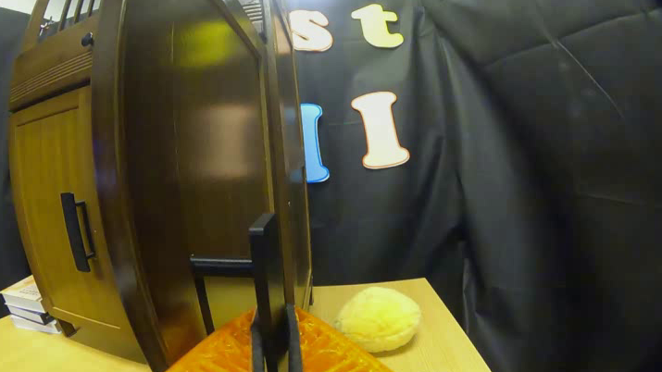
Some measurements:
camera range to the point at (42, 258) = 14 inches
viewer distance to the point at (344, 145) = 39 inches
the point at (493, 162) depth estimate = 32 inches
